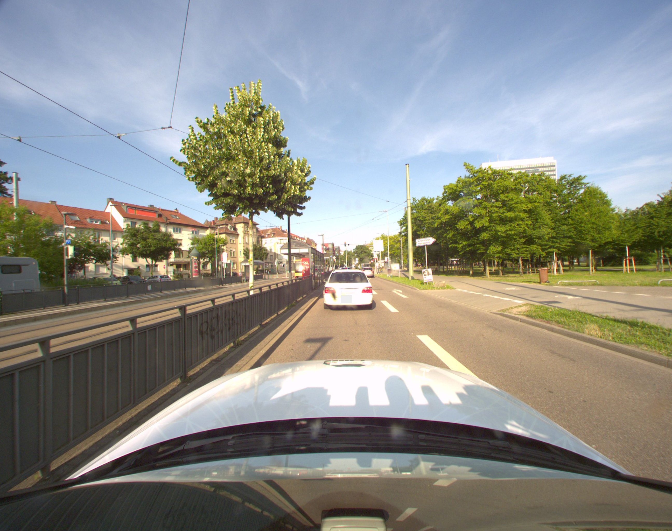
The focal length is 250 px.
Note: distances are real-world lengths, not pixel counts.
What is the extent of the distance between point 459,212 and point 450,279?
568 cm

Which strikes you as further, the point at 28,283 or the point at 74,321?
the point at 28,283

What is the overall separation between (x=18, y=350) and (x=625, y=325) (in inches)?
542

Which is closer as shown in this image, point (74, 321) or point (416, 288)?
point (74, 321)

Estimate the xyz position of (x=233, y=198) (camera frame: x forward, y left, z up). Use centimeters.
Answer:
(634, 270, 162)

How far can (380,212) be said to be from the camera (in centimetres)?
2457

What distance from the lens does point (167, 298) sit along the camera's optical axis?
50.9 ft

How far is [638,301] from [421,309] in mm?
6787

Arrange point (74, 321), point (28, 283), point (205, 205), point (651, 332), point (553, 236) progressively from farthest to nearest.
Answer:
point (553, 236) → point (28, 283) → point (74, 321) → point (205, 205) → point (651, 332)

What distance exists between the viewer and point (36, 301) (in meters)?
11.2

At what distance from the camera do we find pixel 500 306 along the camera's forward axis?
902 cm

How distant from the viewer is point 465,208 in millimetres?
20533

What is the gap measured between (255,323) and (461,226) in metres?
19.6

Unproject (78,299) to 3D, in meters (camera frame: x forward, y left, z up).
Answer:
(12.94, 13.51, -1.79)

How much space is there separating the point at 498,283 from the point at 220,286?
2500cm

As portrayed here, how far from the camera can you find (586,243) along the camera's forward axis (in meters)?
21.5

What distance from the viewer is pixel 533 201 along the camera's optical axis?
19155 millimetres

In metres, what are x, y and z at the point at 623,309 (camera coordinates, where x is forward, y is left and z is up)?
(7.15, -8.05, -1.27)

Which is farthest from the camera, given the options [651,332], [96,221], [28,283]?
[96,221]

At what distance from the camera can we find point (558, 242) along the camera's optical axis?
21.8 m

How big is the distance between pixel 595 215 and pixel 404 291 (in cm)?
1864

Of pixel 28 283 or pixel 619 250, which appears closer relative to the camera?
pixel 28 283

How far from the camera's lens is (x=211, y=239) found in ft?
175
